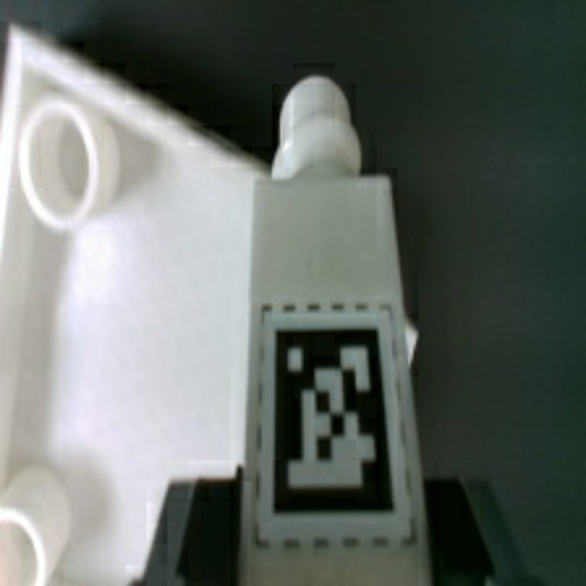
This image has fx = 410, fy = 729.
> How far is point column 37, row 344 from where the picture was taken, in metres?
Point column 37, row 344 has a depth from the camera of 0.206 meters.
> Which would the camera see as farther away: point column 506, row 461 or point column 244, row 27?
Of point column 506, row 461 and point column 244, row 27, the one sitting further away is point column 506, row 461.
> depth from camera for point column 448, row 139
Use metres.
Looking through the camera, point column 448, row 139 is about 0.201 meters away.
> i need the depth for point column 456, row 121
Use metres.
The picture puts point column 456, row 121 at a depth of 0.200 meters.
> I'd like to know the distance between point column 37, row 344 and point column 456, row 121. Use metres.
The segment joining point column 37, row 344 and point column 456, row 121 has a length of 0.214 meters.
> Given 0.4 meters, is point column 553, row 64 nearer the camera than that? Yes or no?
Yes
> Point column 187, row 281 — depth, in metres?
The estimated depth of point column 187, row 281 from the camera is 0.204 meters.
